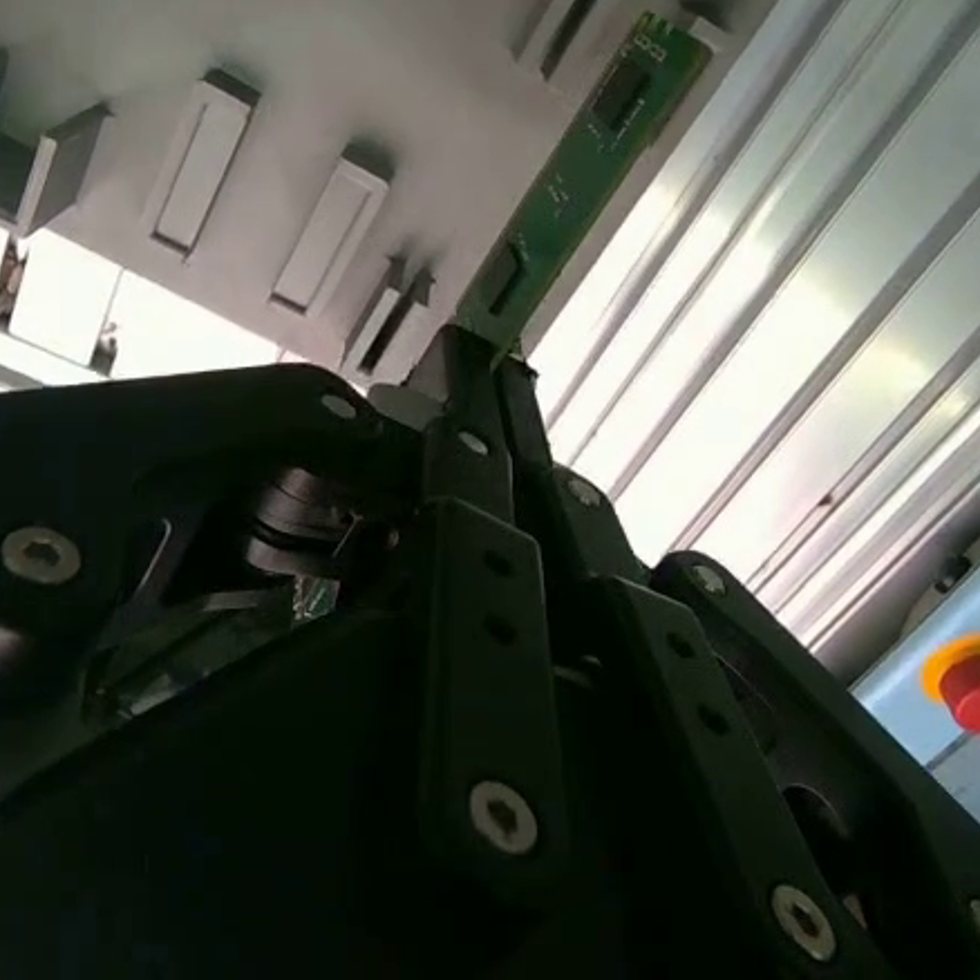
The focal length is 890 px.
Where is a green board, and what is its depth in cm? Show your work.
Pixel: (654, 68)
Endpoints: (475, 331), (681, 30)
Size in pixels = √((681 - 475)² + (331 - 30)²) = 365 px
Actual size ≈ 6.2 cm
Distance from the camera = focal length × actual size / size in pixels = 890 × 6.2 / 365 = 15.1 cm
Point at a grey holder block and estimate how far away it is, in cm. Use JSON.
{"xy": [19, 184], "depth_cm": 27.3}
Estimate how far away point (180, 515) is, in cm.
9.6
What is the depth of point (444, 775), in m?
0.06
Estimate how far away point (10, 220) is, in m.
0.26
